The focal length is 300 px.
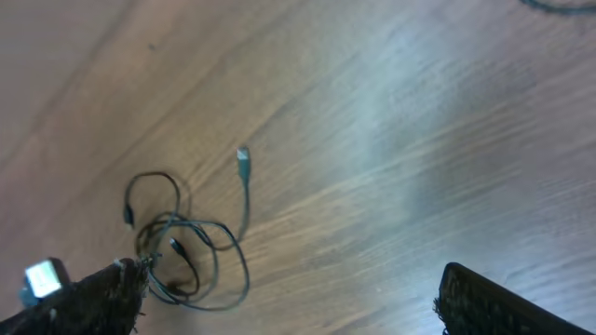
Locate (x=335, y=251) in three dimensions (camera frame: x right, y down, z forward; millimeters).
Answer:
(52, 110, 387)

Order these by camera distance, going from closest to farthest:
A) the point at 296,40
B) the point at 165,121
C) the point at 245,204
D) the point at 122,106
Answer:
1. the point at 296,40
2. the point at 245,204
3. the point at 165,121
4. the point at 122,106

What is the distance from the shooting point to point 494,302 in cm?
7.0

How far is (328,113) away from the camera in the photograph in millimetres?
357

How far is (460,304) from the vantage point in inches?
3.29

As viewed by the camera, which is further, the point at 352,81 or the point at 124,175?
the point at 124,175

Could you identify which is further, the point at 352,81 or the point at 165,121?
the point at 165,121

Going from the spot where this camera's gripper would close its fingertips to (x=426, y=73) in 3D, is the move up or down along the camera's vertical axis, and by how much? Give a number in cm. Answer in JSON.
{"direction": "up", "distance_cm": 13.0}

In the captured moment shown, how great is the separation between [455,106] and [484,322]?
27.5 cm

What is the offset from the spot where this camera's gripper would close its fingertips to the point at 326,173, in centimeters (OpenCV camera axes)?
(3.8, -2.5, 27.8)

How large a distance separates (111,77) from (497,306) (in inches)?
22.42

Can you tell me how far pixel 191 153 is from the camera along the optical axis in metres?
0.450

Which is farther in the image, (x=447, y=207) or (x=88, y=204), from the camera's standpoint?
(x=88, y=204)

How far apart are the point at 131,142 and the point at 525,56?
0.533 meters

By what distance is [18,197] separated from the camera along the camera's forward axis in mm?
670

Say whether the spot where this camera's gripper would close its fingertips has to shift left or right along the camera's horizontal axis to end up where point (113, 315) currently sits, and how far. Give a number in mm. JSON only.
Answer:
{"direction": "left", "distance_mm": 47}

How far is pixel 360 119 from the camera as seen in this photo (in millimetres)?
344

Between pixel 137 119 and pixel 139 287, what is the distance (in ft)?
1.495

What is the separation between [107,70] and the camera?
1.598ft

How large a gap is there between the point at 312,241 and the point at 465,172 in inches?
7.84

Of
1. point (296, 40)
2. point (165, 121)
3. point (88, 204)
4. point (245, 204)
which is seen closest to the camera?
point (296, 40)

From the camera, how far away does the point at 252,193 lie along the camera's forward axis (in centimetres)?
42.0

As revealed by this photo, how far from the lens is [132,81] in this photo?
0.470 meters

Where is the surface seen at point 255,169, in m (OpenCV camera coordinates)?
(-0.054, 0.006, 0.411)

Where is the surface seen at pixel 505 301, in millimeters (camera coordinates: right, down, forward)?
(48, 31, 68)

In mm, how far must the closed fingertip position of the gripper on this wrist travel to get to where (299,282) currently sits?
348

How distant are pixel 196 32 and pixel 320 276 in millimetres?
370
